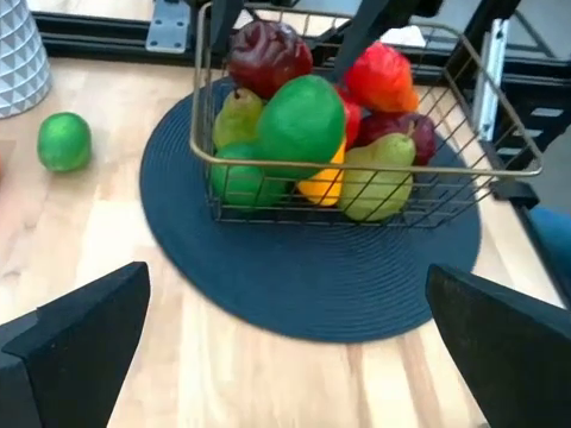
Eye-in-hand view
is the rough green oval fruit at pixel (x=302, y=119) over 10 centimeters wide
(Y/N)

N.

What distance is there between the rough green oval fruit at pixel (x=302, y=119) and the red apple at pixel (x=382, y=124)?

Approx. 16.3 centimeters.

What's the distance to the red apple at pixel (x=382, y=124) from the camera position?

Approx. 40.7 centimeters.

